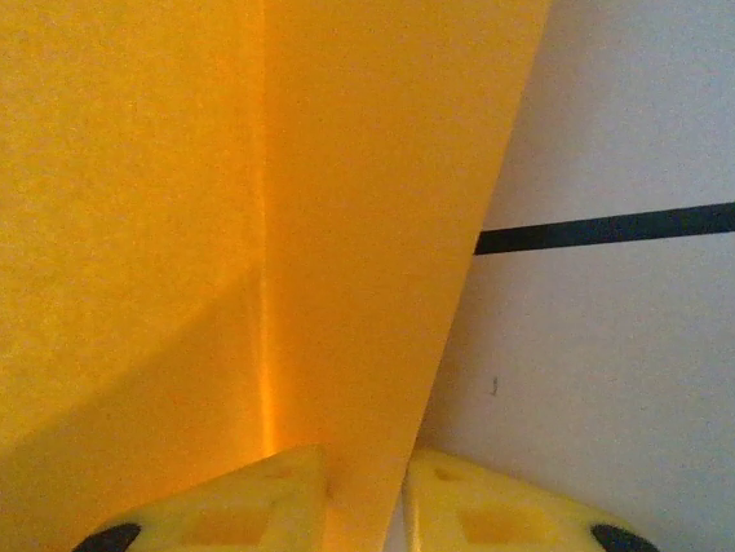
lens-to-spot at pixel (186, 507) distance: 6.8 centimetres
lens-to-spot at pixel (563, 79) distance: 8.1 centimetres
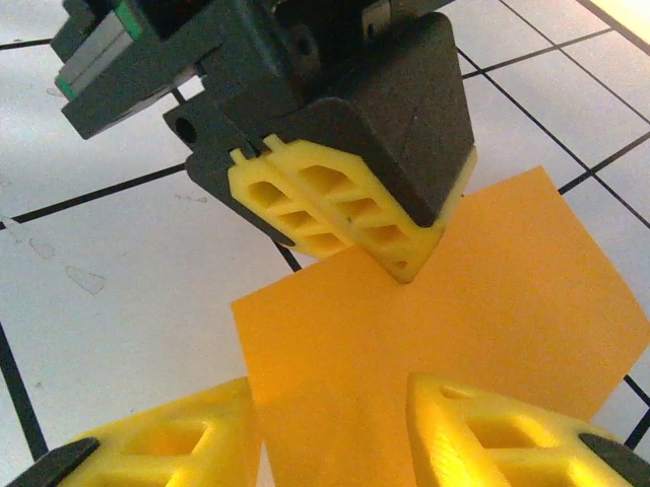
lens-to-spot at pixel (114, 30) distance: 7.3 centimetres
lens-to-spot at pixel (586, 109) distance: 28.5 centimetres
